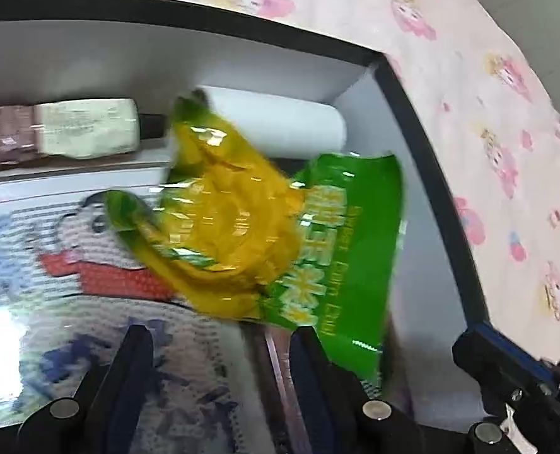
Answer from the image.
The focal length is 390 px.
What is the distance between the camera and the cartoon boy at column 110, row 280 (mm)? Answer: 152 mm
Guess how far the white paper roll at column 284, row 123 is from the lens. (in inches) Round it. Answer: 9 in
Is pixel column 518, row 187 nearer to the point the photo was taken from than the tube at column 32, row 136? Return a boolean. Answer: false
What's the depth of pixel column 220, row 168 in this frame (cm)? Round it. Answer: 16 cm
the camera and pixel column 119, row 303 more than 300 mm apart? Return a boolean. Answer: false
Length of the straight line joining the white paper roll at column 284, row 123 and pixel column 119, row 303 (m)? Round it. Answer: 0.14 m
